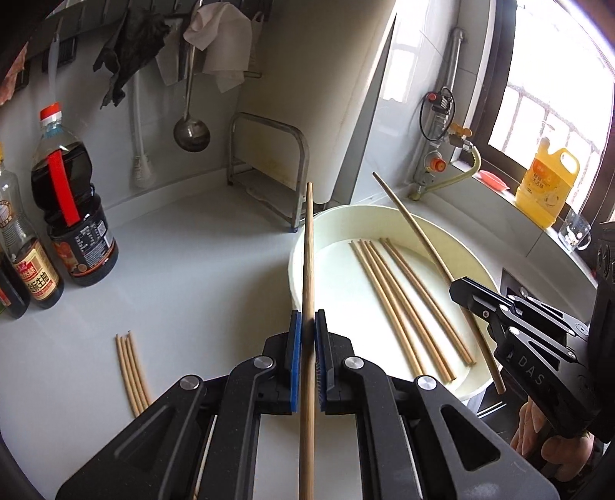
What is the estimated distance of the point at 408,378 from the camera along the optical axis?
20.7cm

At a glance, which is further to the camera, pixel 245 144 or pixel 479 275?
pixel 245 144

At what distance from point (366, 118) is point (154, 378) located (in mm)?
442

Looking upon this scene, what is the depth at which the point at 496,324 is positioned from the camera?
10.9 cm

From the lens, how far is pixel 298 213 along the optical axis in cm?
37.4

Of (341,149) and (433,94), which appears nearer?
(341,149)

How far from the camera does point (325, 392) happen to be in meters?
0.067

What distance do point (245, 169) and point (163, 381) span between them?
1.485ft

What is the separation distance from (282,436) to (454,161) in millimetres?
716

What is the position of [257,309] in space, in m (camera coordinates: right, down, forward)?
(-0.061, 0.064, 0.277)

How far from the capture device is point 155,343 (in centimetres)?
21.4

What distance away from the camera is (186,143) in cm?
31.2

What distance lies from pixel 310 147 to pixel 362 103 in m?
0.096

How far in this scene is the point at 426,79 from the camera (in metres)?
0.342

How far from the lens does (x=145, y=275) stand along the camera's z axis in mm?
279

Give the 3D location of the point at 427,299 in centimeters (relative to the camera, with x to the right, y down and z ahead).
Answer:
(16.3, 5.8, 28.8)

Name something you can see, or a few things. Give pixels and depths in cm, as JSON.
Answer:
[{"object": "round cream-white basin", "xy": [294, 265], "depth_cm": 22.6}, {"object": "white worktop", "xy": [185, 269], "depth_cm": 30.2}]

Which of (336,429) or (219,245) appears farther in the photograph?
(219,245)
